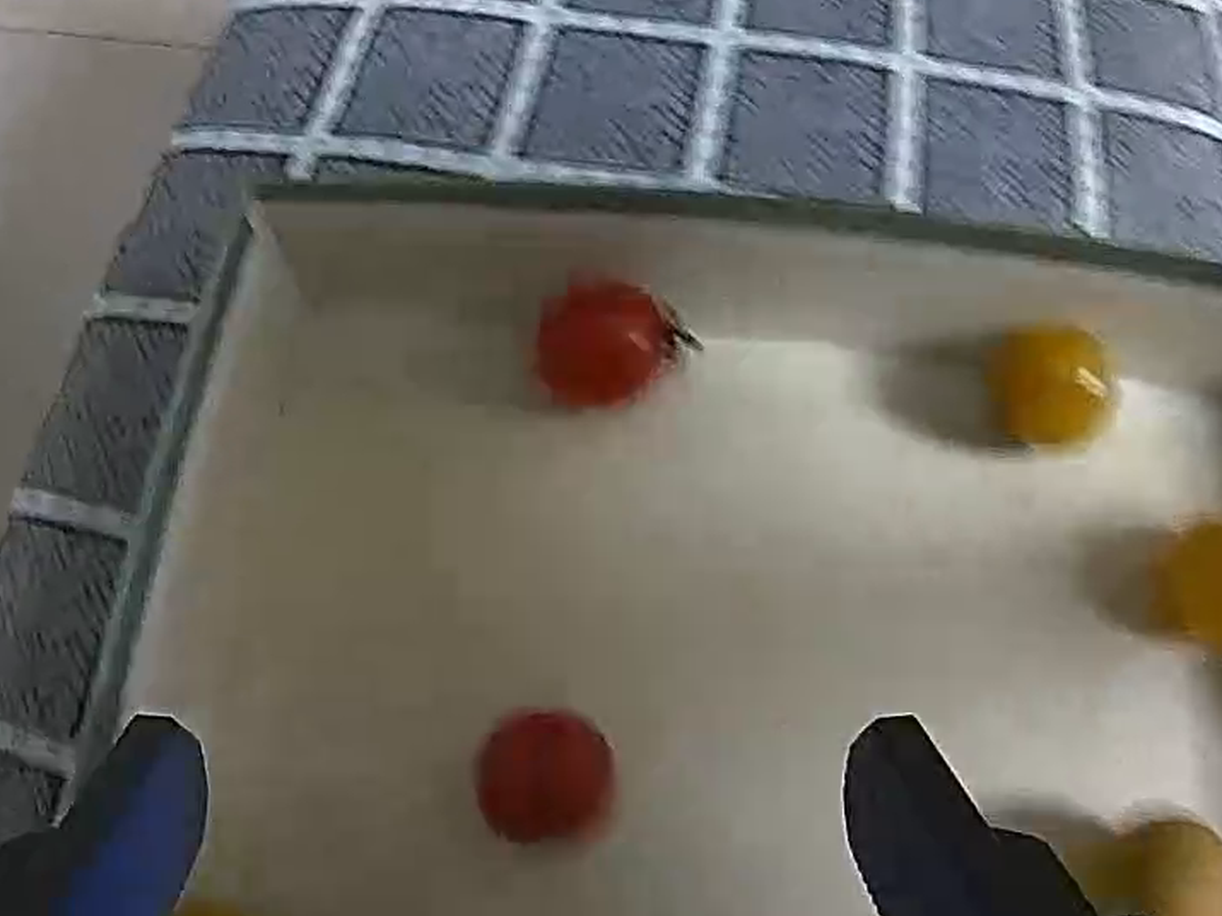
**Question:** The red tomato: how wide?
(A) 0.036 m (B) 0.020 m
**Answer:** (B)

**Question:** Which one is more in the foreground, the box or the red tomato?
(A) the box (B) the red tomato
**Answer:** (B)

